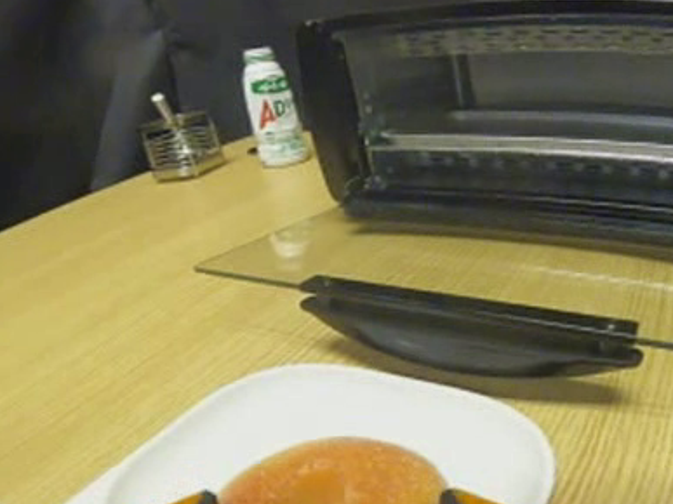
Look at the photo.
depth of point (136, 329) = 34.8cm
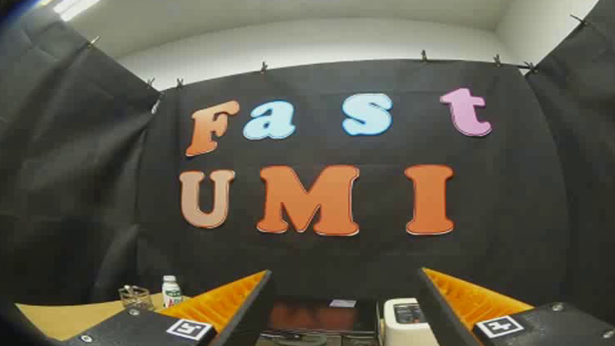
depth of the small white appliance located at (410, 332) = 38.7cm
